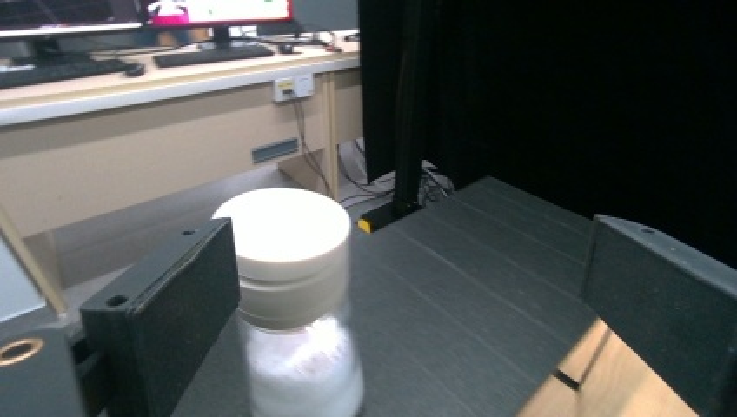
Comparing the point at 584,105 and the point at 397,119, the more distant object is the point at 397,119.
From the lens, the point at 607,185 is about 1138 mm away.
Out of the point at 437,131 and the point at 650,101, closest to the camera is the point at 650,101.
In the depth comparison of the point at 673,198 and the point at 115,226, the closer one is the point at 673,198.
The distance separating the point at 397,119 and the point at 584,105 is roughly 705 mm.
